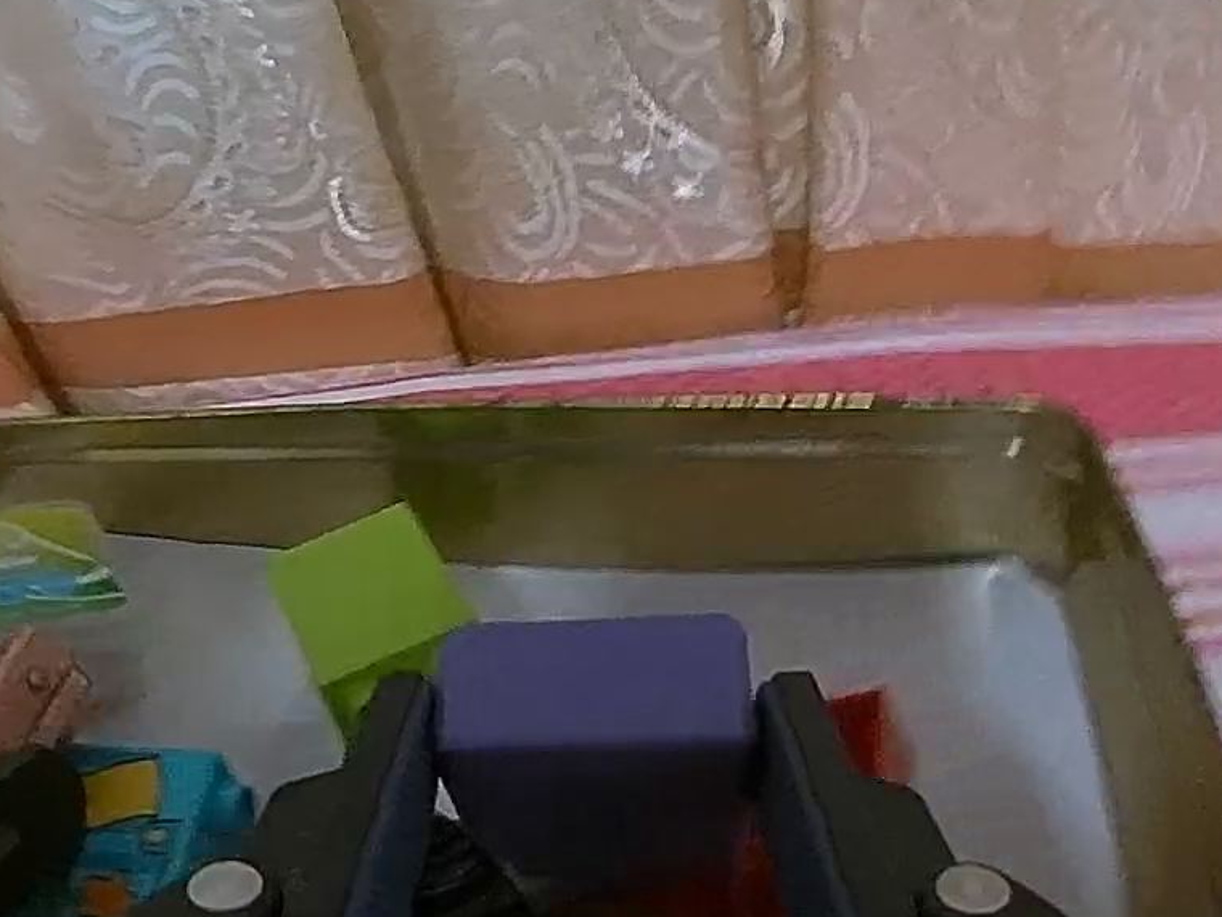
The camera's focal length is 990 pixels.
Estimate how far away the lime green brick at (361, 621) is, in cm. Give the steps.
True span: about 3.1 cm
Edge pixels: (302, 656), (448, 571)
Span in the image = sqrt((448 - 302)^2 + (656 - 571)^2) = 169 px
Depth = focal length * true span / span in the image = 990 * 3.1 / 169 = 18.2 cm
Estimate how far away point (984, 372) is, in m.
0.280
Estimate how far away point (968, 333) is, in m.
0.295
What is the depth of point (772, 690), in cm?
11.5
